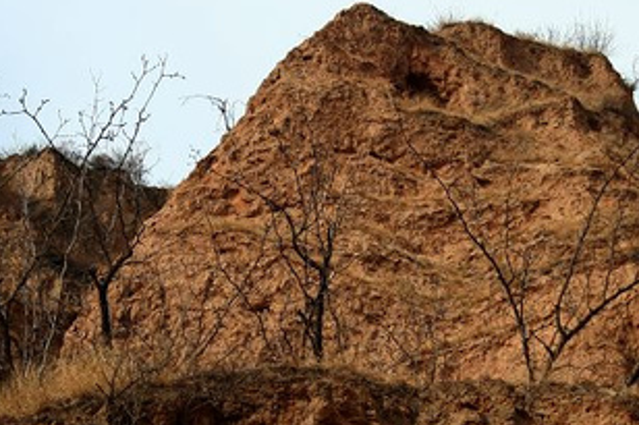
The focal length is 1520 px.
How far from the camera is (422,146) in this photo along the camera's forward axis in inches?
970

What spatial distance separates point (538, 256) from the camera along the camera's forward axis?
72.3 ft

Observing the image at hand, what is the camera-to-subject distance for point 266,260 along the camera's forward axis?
22.3m

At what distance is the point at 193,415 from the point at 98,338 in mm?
5712

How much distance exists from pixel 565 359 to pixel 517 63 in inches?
394

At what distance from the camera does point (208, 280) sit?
2095 cm

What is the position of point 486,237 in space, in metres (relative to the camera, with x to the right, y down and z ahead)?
(2.48, 0.37, 22.56)

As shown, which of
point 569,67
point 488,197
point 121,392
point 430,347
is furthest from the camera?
point 569,67

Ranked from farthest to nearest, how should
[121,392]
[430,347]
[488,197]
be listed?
[488,197] → [430,347] → [121,392]

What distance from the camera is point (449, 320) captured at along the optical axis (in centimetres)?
2106

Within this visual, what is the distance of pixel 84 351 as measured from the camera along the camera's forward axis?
1384 cm

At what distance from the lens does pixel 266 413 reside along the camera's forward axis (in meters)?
11.4

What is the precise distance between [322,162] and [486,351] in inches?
202

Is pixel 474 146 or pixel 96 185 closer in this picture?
pixel 474 146

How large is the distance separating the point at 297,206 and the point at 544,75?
22.2 ft

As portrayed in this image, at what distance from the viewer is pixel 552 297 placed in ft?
69.3

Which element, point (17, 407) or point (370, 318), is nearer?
point (17, 407)

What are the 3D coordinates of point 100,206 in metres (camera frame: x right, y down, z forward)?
(-4.78, -0.13, 33.72)

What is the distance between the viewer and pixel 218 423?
11365mm

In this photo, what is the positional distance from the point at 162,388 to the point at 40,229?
19671 millimetres

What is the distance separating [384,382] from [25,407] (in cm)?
281

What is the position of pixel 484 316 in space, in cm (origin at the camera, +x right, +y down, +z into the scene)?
(228, 143, 2095)

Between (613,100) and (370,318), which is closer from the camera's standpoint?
(370,318)
